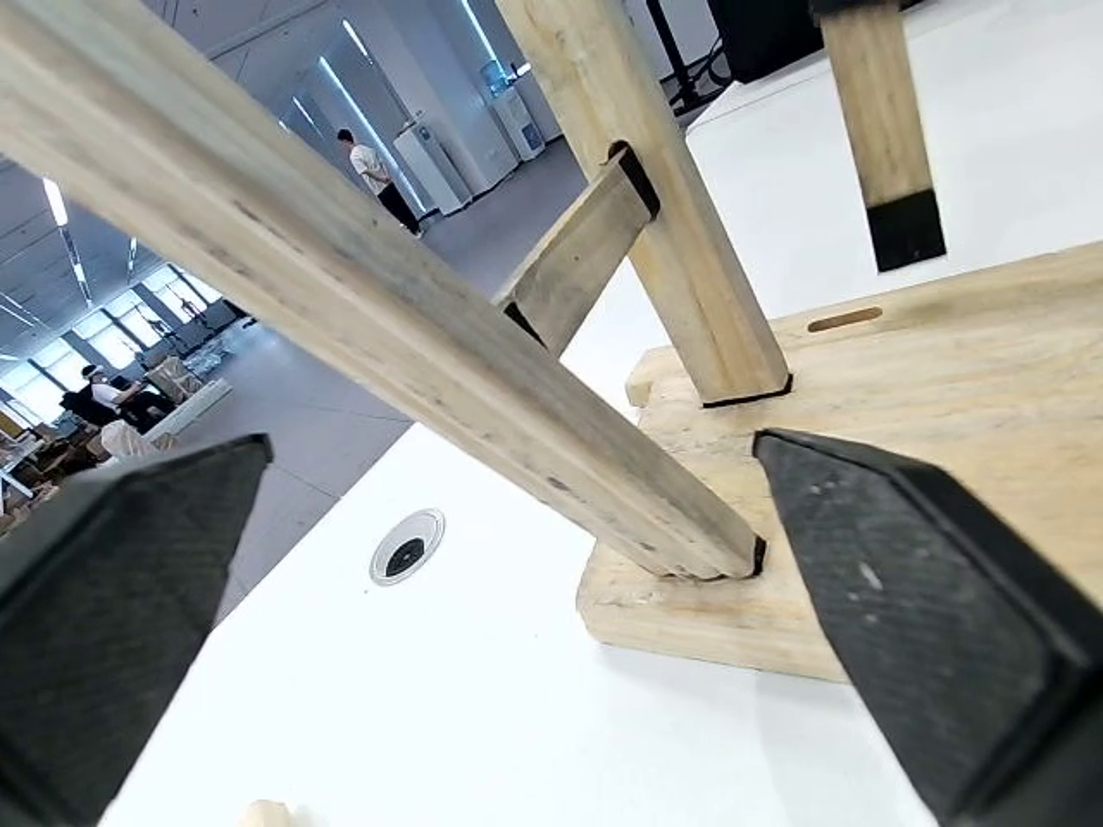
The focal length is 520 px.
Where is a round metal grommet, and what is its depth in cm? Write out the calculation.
Pixel: (411, 541)
Edges: (377, 583), (438, 510)
Size in pixels = √((438 - 377)² + (583 - 510)²) = 95 px
Physical size ≈ 6.5 cm
Distance = focal length × physical size / size in pixels = 520 × 6.5 / 95 = 35.6 cm
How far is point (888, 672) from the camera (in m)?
0.063
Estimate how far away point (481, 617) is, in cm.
27.3
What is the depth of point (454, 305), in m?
0.098
